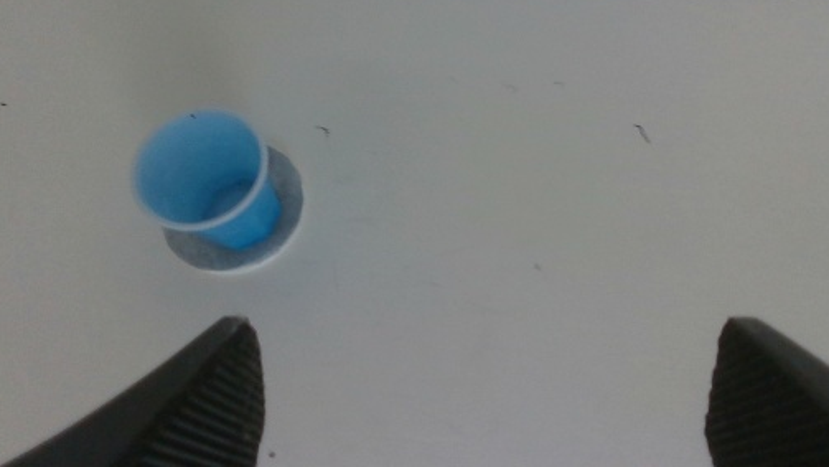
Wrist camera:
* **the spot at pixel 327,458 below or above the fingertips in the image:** Below.
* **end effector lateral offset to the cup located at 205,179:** 153 millimeters to the left.
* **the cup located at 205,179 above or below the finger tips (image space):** Above.
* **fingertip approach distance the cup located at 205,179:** 318 millimeters.
